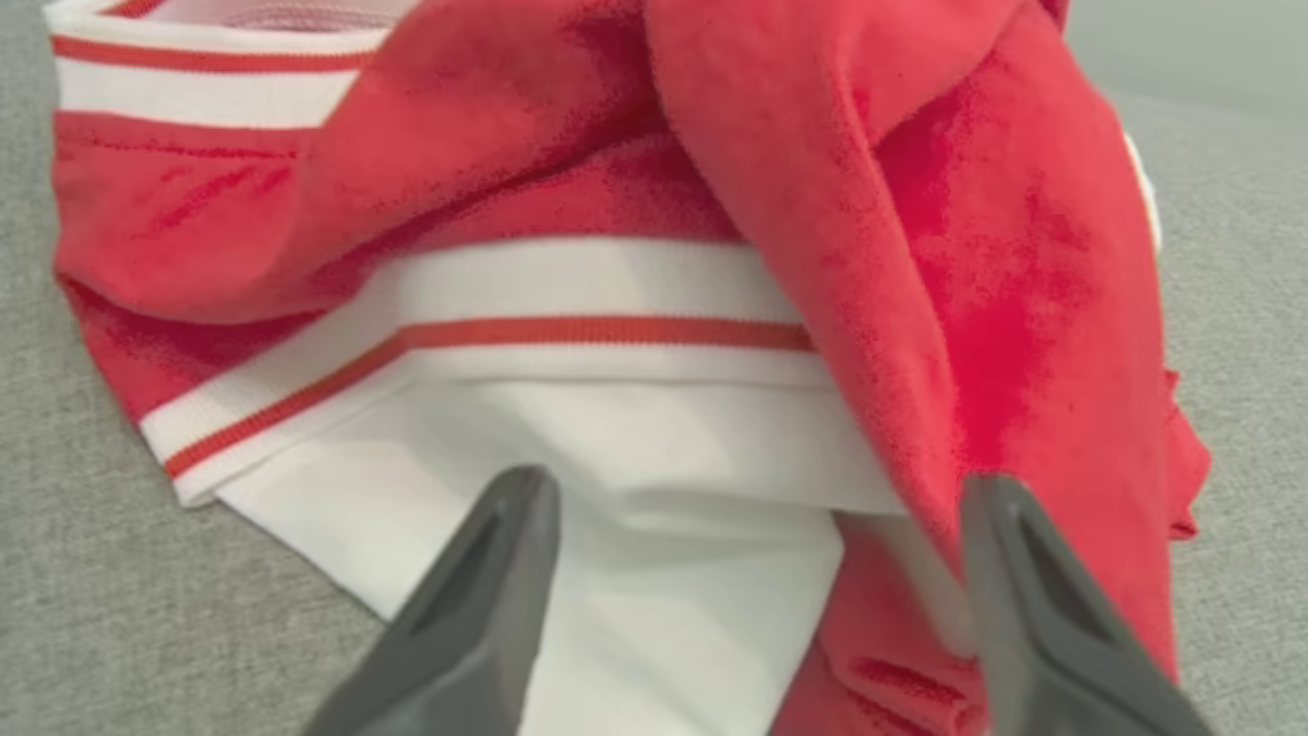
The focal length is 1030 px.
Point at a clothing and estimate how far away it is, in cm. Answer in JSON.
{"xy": [629, 198], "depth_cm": 12.6}
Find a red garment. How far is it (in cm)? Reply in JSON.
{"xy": [713, 55], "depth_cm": 10.4}
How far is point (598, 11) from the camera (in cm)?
11.5
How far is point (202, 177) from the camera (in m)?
0.160
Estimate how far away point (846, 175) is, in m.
0.102
